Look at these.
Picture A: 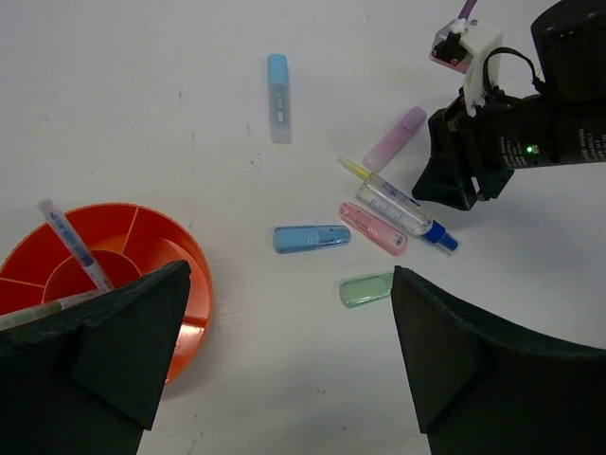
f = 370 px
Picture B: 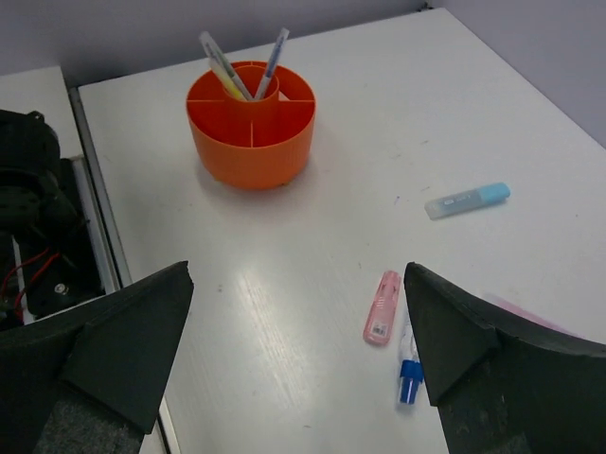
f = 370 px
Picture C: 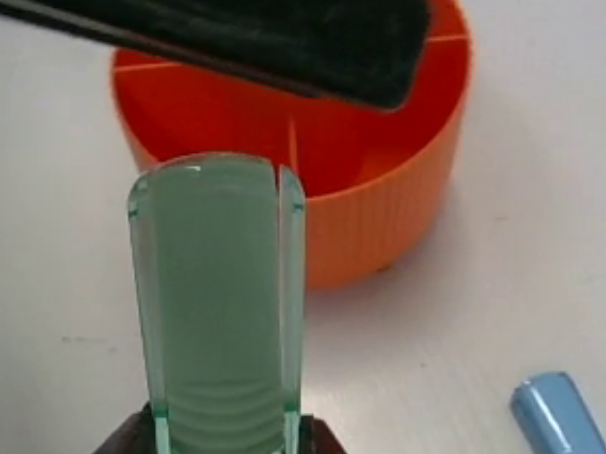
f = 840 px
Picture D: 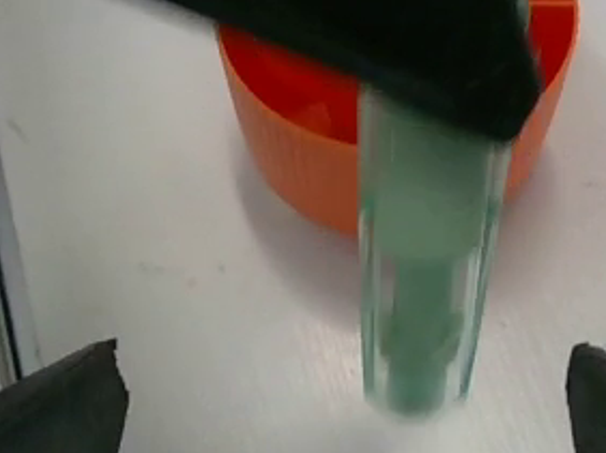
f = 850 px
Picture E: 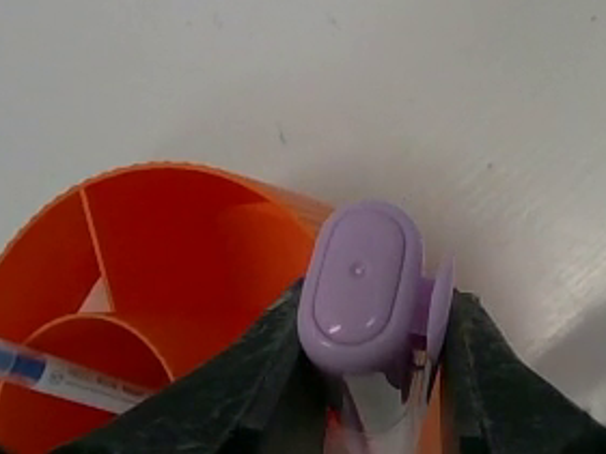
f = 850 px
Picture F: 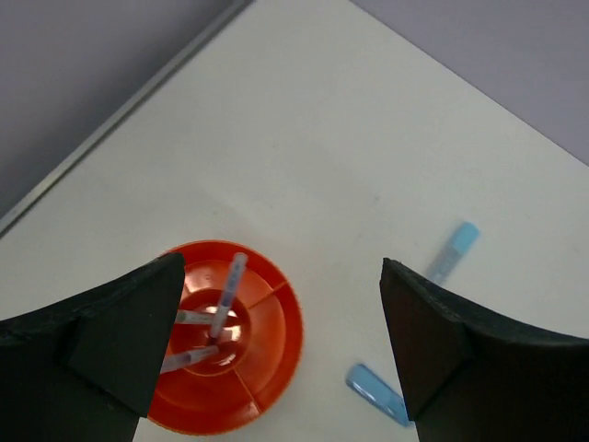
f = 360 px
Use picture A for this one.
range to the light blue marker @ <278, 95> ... 44.2 centimetres
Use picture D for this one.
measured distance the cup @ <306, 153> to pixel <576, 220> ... 14.6 centimetres
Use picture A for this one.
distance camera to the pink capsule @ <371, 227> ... 41.5 centimetres
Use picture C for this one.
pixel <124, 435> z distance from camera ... 12.8 centimetres
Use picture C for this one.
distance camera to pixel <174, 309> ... 12.7 centimetres
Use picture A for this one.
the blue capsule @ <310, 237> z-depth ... 39.5 centimetres
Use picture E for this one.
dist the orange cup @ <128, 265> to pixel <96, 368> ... 3.4 centimetres
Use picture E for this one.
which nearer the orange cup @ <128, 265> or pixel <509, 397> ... pixel <509, 397>
